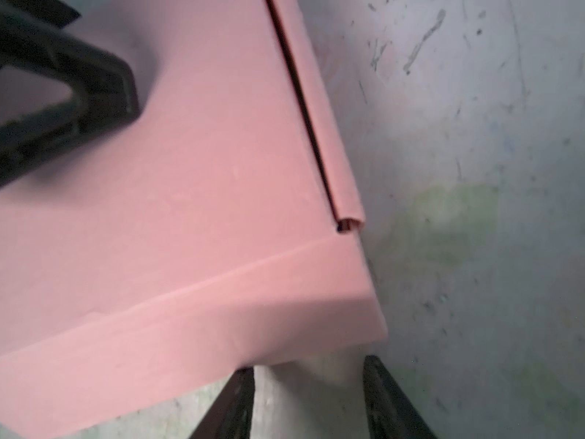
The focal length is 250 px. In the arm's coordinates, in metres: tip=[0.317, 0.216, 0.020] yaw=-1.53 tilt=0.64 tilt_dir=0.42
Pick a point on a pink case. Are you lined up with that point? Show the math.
Pink case: at (158, 264)
Where the gripper would land if lowered straight down: (307, 362)
Offset right in the picture ≈ -0.034 m
Offset up in the picture ≈ 0.038 m
Picture right, in the arm's axes = (cos(yaw), sin(yaw)) = (cos(-1.53), sin(-1.53)) = (0.041, -0.999)
Picture up, in the arm's axes = (-sin(yaw), cos(yaw)) = (0.999, 0.041)
Move = offset right × picture right + offset up × picture up = -0.034 × (0.041, -0.999) + 0.038 × (0.999, 0.041) = (0.037, 0.036) m
New position = tip + move = (0.317, 0.216) + (0.037, 0.036) = (0.354, 0.252) m
Distance to move = √(0.037² + 0.036²) = 0.052 m
Lined up (within 0.02 m)? 0.052 ≥ 0.02, so no
